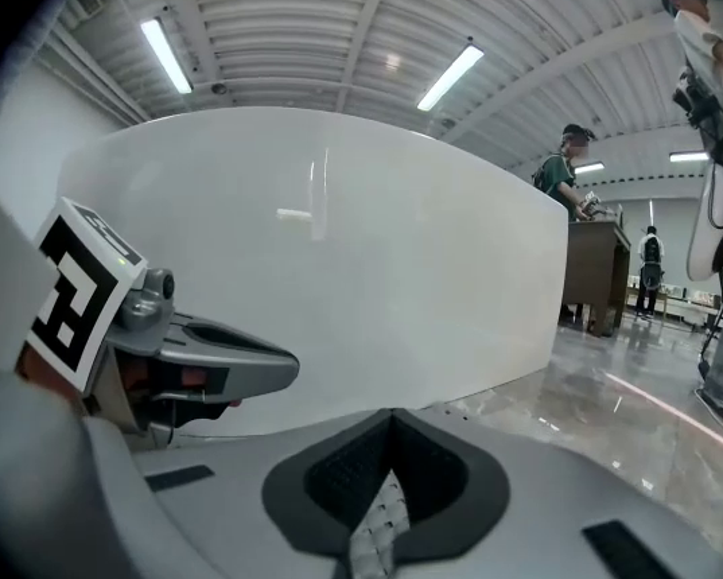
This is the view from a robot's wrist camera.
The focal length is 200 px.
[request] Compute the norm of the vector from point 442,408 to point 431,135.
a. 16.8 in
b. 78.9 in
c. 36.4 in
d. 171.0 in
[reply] d.
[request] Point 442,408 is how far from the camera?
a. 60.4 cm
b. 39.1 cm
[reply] b.
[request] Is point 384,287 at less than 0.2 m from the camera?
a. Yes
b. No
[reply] b.
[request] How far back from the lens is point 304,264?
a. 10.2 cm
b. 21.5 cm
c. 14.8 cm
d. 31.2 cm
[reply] d.
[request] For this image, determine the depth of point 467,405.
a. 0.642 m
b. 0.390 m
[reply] b.
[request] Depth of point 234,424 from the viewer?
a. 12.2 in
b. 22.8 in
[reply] a.
